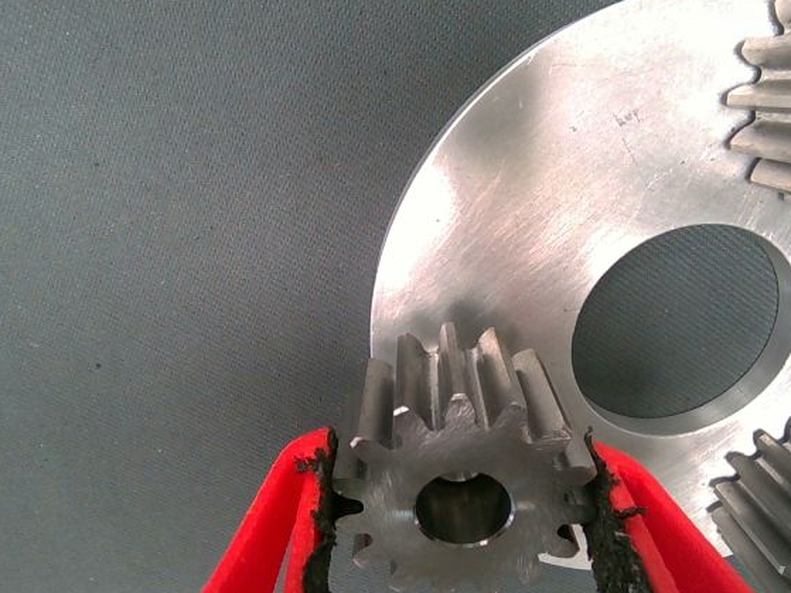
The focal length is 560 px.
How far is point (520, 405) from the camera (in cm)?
7.8
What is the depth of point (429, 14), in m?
0.106
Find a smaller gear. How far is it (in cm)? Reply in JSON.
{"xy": [457, 491], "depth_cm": 9.2}
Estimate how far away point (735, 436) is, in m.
0.131
